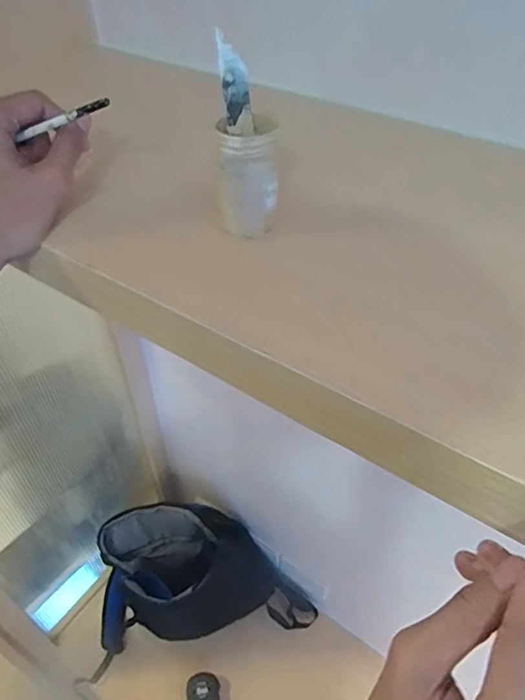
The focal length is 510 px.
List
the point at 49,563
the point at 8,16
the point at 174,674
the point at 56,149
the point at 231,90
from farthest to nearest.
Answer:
the point at 49,563 > the point at 174,674 > the point at 8,16 > the point at 56,149 > the point at 231,90

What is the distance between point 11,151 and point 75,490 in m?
1.04

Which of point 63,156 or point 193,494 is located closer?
point 63,156

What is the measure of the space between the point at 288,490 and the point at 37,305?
632mm

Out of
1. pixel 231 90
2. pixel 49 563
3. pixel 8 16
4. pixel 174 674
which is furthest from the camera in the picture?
pixel 49 563

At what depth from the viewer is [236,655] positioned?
106.4 cm

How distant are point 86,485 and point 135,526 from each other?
0.21 metres

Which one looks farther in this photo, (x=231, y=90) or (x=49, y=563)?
(x=49, y=563)

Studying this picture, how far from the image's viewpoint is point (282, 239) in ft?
1.10

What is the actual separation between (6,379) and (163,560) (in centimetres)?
51.2

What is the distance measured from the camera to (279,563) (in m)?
1.11

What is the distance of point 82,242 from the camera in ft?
1.09

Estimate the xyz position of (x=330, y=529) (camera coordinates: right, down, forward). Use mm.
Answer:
(144, 380, 1087)

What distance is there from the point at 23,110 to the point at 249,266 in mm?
175

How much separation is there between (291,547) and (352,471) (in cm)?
21.7

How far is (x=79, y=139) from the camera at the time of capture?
13.65 inches

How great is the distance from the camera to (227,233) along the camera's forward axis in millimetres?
334

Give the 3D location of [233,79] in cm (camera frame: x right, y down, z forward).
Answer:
(-1.7, -15.9, 30.2)

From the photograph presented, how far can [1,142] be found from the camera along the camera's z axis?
1.009ft

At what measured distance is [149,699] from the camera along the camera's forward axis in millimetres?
1020

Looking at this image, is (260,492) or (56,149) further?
(260,492)

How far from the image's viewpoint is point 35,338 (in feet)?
3.47

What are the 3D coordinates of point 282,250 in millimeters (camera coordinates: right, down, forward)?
(13, -64, 331)
